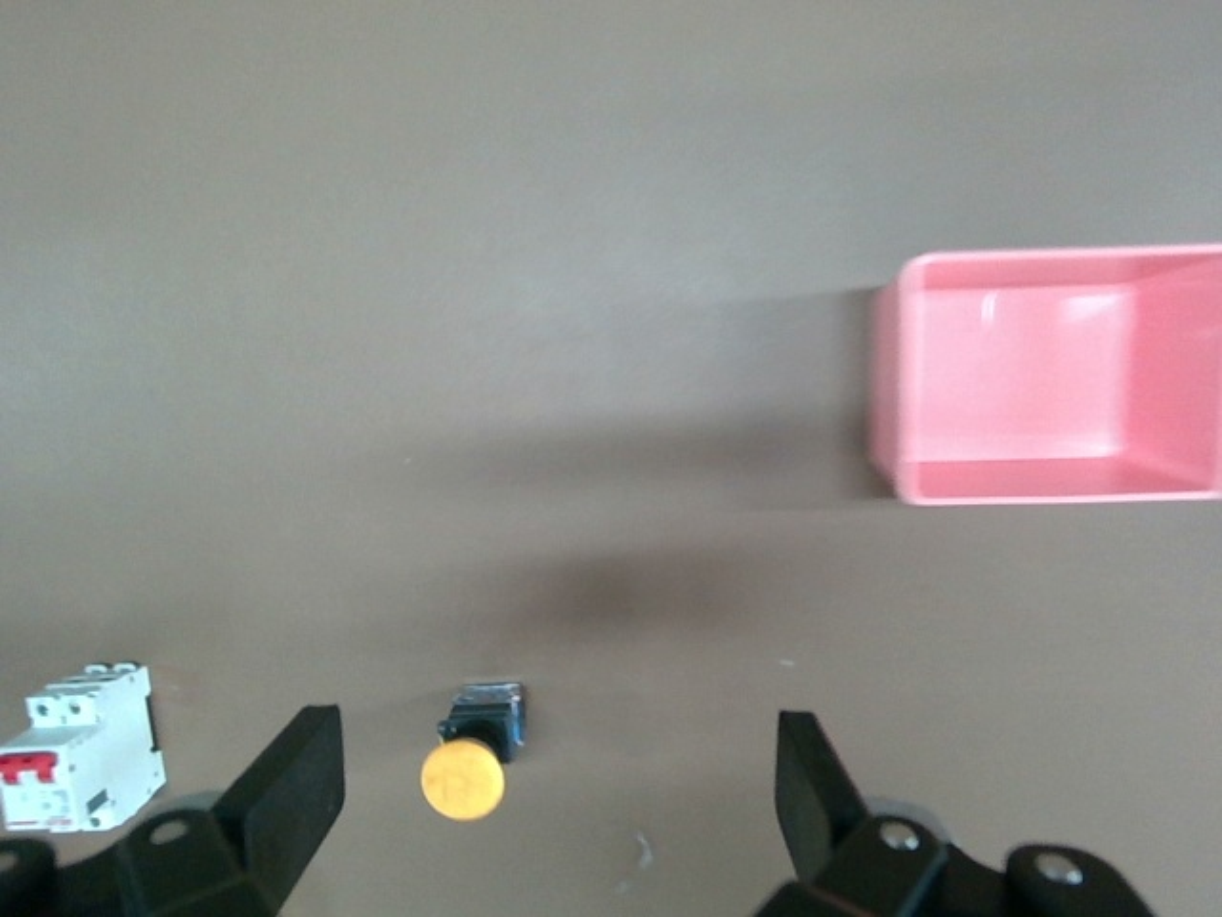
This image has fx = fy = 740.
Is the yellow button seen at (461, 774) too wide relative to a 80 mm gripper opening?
No.
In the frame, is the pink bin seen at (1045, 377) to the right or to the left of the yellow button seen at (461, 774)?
right
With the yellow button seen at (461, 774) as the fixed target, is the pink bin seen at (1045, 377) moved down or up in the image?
down
